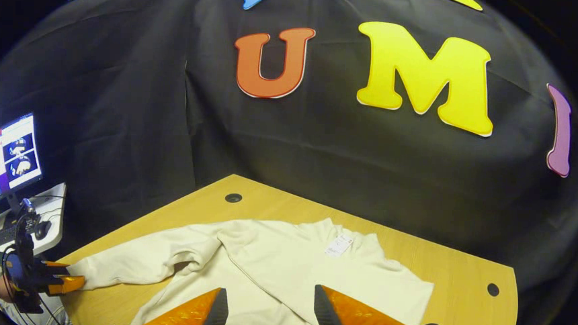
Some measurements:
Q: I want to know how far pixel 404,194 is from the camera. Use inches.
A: 21.2
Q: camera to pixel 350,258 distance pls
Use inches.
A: 16.1
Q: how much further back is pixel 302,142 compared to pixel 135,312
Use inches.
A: 17.5
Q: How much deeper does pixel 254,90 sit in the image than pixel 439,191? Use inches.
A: 8.4
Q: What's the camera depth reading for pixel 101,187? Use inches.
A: 29.7
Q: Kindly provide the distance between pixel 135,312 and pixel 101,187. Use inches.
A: 33.7
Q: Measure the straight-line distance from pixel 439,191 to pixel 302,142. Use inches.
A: 17.1
